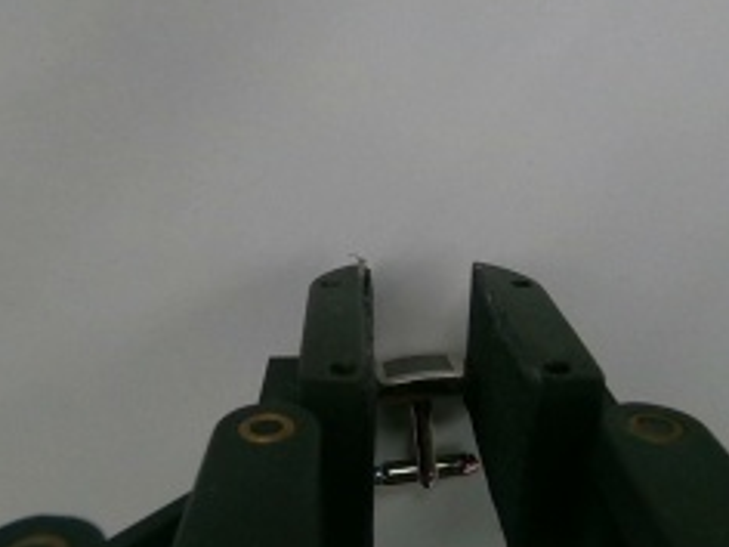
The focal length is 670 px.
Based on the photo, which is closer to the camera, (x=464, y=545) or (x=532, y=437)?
(x=532, y=437)

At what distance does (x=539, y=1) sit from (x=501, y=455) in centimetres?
8.3

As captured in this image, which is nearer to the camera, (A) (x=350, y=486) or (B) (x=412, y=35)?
(A) (x=350, y=486)

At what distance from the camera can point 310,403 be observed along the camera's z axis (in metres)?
0.077

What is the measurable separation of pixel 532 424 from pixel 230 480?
0.035 meters

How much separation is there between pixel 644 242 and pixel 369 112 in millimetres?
53

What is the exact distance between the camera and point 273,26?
0.399ft

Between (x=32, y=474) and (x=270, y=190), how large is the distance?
0.063 meters

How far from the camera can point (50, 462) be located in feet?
0.366

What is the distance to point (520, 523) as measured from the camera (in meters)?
0.081

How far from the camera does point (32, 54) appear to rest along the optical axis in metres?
0.120

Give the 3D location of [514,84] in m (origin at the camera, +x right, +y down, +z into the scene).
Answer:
(0.027, -0.034, 0.121)

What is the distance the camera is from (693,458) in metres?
0.068

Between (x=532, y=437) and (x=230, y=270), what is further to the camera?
(x=230, y=270)

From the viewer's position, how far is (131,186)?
117 millimetres

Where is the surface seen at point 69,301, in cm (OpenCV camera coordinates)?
(-5.1, 0.5, 11.5)

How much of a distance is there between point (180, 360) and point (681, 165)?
3.70 inches

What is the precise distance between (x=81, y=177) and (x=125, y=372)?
0.035 m

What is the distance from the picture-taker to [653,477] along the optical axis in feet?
0.213

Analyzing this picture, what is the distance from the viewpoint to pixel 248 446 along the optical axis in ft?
0.227

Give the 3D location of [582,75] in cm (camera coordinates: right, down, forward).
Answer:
(3.9, -3.5, 12.2)
